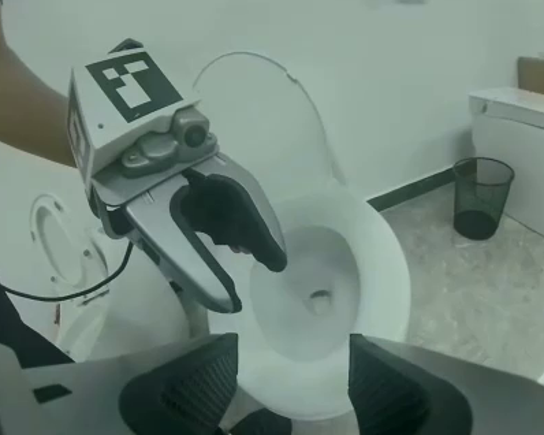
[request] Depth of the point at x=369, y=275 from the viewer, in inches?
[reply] Roughly 10.2 inches.
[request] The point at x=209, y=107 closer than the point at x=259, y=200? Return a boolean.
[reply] False
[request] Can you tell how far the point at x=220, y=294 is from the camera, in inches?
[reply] Roughly 4.8 inches.
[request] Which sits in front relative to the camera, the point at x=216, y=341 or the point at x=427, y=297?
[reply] The point at x=216, y=341.
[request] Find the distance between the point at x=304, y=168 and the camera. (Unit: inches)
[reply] Roughly 20.9 inches.
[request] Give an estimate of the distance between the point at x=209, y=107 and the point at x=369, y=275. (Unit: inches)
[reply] Roughly 20.8 inches.
